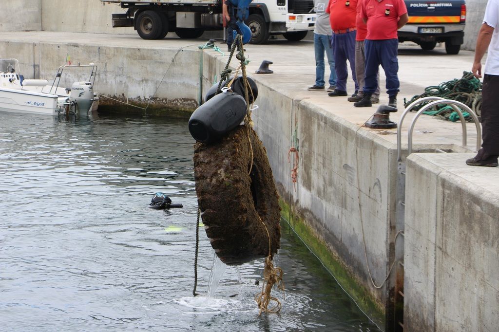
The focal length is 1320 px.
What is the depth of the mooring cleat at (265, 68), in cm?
2281.8
